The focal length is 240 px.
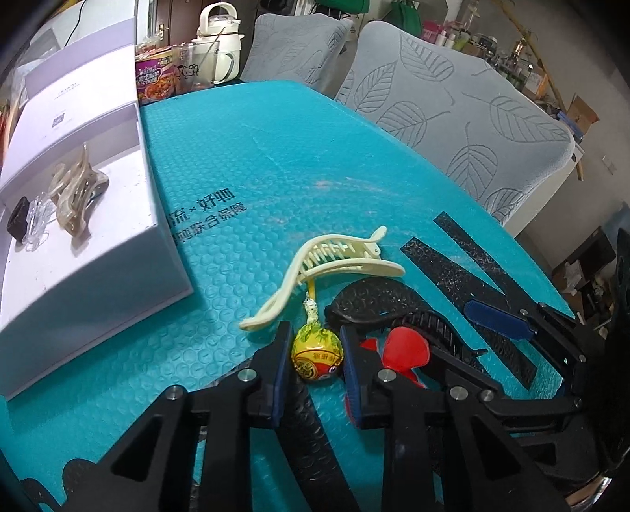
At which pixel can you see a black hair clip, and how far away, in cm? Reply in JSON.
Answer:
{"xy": [436, 327], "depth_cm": 12.3}

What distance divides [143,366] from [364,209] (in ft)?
0.64

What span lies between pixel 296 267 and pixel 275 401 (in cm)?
7.2

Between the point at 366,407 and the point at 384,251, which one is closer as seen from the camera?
the point at 366,407

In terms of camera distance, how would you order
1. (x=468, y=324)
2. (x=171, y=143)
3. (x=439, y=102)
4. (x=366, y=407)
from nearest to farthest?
1. (x=366, y=407)
2. (x=468, y=324)
3. (x=171, y=143)
4. (x=439, y=102)

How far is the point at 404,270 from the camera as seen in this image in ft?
0.51

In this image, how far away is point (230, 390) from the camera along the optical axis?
6.9cm

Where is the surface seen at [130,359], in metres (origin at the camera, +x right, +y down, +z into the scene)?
(-0.103, 0.052, 0.100)

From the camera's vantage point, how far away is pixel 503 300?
0.17 metres

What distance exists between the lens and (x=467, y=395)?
0.199 ft

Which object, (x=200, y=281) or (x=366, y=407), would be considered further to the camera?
(x=200, y=281)

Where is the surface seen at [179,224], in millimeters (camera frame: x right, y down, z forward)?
(-98, -31, 155)

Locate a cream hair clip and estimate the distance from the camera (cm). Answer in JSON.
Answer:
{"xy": [327, 272], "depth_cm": 13.7}

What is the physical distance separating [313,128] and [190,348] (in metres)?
0.26

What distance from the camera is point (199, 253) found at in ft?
0.48

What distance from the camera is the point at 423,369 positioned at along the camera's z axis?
0.11m

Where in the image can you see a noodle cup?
(156, 79)

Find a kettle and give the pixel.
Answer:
[223, 42]

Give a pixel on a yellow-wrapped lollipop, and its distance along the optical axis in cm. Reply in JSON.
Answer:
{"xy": [317, 353], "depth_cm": 10.1}

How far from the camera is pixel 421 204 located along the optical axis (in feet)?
0.70

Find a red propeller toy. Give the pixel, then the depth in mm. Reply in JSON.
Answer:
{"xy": [406, 349], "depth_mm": 107}
